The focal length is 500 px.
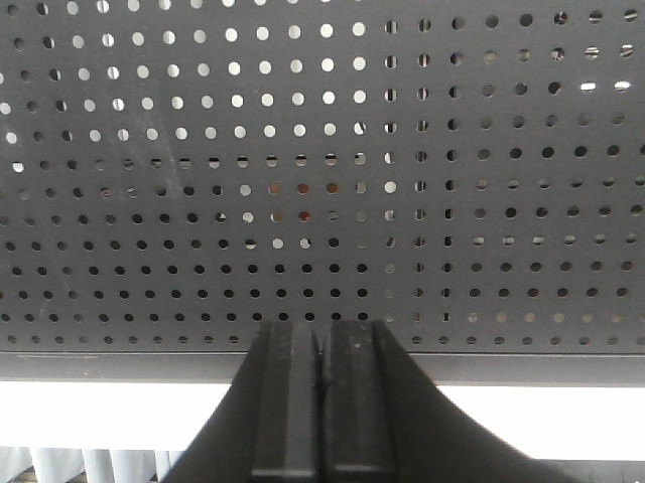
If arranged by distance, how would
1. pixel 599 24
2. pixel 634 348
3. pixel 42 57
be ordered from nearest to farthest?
pixel 599 24 → pixel 42 57 → pixel 634 348

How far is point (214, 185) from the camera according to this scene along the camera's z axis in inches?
10.77

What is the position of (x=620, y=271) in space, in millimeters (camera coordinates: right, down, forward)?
(161, 24, 272)

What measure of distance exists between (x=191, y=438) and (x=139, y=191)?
15.3cm

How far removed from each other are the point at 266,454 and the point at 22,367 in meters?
0.325

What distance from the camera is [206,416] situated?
310mm

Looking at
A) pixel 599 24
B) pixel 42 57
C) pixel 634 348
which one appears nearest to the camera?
pixel 599 24

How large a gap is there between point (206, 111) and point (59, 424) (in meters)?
0.218

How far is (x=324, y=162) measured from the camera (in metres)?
0.264

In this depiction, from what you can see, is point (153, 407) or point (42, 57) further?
point (153, 407)

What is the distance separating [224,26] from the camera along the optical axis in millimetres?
247

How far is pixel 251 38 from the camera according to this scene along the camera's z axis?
24.8 centimetres

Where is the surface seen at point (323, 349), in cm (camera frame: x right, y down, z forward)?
(0.0, 2.5, 10.3)

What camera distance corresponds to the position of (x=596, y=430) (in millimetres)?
283

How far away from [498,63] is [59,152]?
23.4 cm

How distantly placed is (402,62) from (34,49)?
0.618 feet

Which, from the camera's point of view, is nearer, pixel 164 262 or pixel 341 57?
pixel 341 57

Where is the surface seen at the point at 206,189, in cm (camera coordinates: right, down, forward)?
(-6.4, -2.0, 27.5)

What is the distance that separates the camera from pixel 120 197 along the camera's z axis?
0.281 m

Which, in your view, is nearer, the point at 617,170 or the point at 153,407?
the point at 617,170

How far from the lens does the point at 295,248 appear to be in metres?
0.281

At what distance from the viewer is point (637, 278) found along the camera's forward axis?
0.895 feet

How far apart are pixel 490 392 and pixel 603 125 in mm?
163
